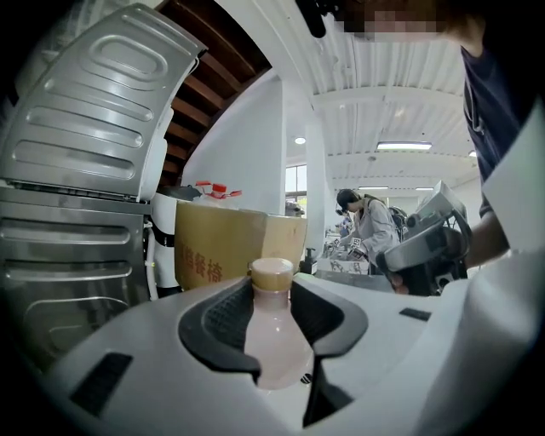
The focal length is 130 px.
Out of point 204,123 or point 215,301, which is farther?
point 204,123

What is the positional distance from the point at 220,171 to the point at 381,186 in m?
5.005

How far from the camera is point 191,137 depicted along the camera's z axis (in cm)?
127.4

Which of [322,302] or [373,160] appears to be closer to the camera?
[322,302]

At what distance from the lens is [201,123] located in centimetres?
116.4

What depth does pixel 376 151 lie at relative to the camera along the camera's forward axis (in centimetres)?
238.7

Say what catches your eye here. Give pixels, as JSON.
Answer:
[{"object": "bottle", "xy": [274, 340]}]

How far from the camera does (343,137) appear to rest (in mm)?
2215

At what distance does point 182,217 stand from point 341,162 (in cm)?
368.5

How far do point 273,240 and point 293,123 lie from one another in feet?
7.704

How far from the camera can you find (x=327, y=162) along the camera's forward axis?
125.83 inches

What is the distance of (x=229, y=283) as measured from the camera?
0.086m

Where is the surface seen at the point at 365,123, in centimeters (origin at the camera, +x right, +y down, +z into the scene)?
(167.3, -167.1, 168.8)

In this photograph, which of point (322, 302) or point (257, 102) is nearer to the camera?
point (322, 302)

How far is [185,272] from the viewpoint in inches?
20.32

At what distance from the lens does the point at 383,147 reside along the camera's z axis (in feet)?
5.781

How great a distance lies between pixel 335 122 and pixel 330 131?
0.921ft

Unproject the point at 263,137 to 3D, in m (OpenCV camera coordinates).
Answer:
(-0.076, -0.722, 1.052)
